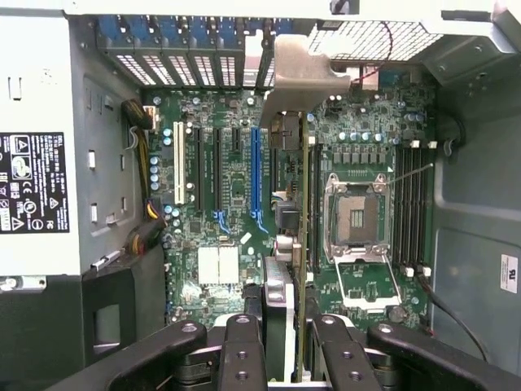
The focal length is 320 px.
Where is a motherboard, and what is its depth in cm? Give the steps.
Pixel: (229, 189)
Opposite edges: (160, 203), (431, 199)
Span in the image = sqrt((431 - 160)**2 + (203 - 199)**2) = 271 px
Real span ~ 30.9 cm
Distance = focal length * real span / span in the image = 320 * 30.9 / 271 = 36.5 cm
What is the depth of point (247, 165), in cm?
35.6
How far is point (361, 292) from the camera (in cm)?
37.5
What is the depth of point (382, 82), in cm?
35.4
